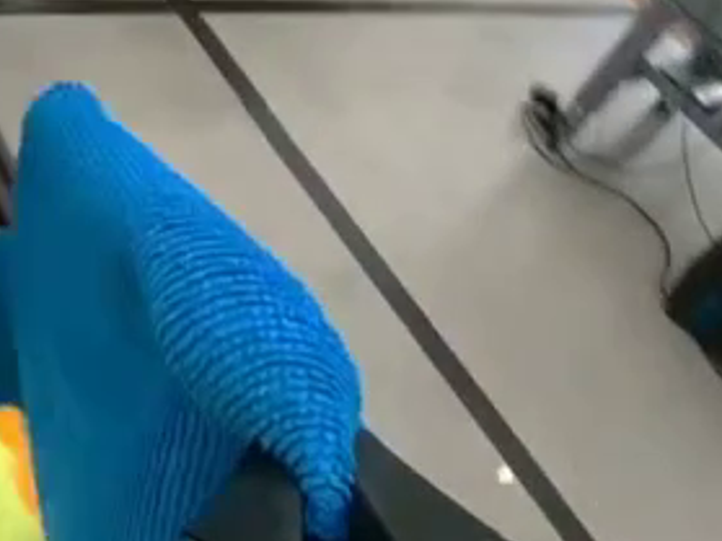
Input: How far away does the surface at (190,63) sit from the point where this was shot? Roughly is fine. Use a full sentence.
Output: The surface at (190,63) has a depth from the camera of 2.1 meters.
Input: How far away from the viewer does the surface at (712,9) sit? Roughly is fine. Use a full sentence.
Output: The camera sees the surface at (712,9) at a depth of 2.4 meters.
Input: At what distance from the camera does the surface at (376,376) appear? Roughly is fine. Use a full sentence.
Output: In this image, the depth of the surface at (376,376) is roughly 1.7 meters.
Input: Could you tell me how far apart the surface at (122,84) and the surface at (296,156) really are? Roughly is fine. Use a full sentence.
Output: From the surface at (122,84) to the surface at (296,156) it is 0.4 meters.
